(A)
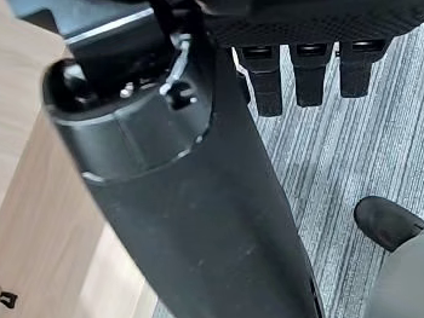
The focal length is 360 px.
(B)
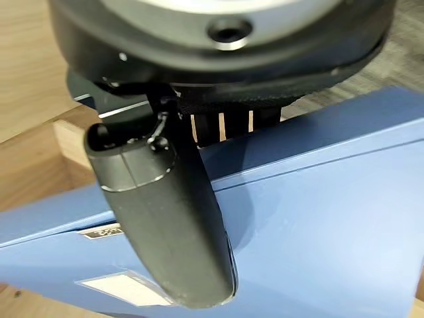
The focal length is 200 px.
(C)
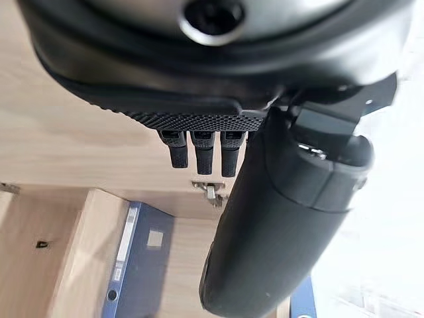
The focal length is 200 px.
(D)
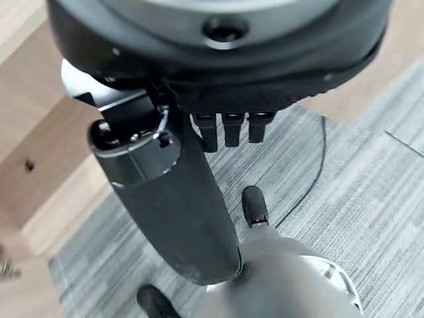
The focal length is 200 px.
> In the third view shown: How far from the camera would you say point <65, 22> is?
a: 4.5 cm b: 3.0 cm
a
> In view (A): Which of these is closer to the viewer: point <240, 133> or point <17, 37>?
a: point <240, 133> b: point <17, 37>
a
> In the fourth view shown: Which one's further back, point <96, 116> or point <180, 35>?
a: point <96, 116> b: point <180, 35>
a
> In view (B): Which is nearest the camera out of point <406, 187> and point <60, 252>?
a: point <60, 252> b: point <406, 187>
b
